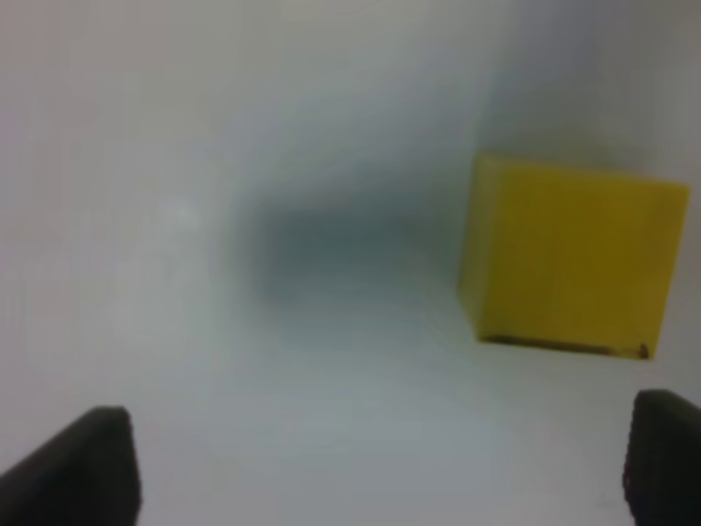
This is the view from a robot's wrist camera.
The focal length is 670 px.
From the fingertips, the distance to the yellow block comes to 0.057 m.
